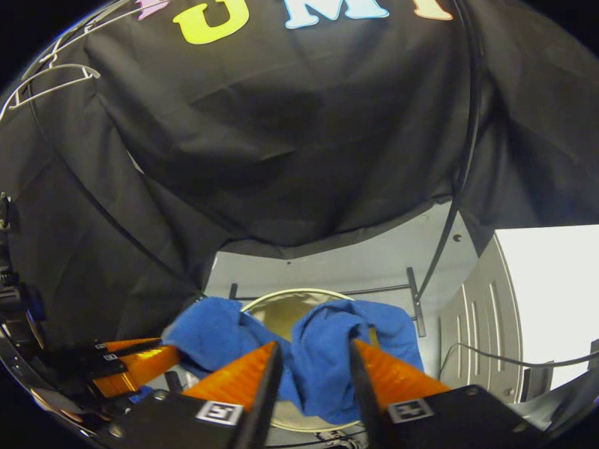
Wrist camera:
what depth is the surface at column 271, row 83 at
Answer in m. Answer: Approx. 0.686 m
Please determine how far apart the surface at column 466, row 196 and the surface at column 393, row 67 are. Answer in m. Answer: Approx. 0.812 m
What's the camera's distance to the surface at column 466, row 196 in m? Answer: Approx. 1.012 m
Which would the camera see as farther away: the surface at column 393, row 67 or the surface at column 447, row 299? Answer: The surface at column 447, row 299
